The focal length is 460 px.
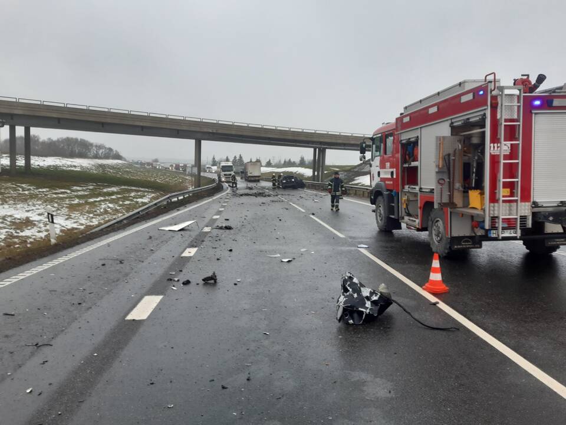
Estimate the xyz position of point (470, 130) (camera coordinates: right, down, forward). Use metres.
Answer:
(3.47, -1.53, 8.56)

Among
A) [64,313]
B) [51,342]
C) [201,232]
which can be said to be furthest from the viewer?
[201,232]

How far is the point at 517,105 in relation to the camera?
23.8 feet

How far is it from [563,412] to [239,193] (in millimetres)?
36426

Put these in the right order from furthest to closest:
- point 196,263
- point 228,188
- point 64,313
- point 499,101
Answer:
1. point 228,188
2. point 196,263
3. point 499,101
4. point 64,313

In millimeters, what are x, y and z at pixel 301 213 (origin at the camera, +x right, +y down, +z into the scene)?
(805, 64, 20000)

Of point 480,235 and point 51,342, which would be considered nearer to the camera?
point 51,342

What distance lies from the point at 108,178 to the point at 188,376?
53.4 metres

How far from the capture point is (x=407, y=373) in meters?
4.02

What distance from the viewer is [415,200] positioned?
11.0 meters

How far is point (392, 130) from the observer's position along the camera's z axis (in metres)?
12.6

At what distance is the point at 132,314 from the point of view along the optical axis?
5.67 meters

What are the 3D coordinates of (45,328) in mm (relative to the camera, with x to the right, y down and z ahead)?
(-2670, 1304, 5191)

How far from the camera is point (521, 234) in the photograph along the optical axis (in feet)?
25.8

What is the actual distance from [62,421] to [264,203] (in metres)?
23.9

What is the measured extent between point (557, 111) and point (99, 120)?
156 feet

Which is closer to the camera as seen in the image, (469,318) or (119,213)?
(469,318)

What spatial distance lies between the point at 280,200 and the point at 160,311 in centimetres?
2449

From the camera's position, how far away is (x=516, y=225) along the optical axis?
24.6 ft

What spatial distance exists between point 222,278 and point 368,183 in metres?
42.7

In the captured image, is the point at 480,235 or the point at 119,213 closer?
the point at 480,235

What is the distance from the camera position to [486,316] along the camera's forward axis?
5613 millimetres

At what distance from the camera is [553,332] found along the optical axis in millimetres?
4977
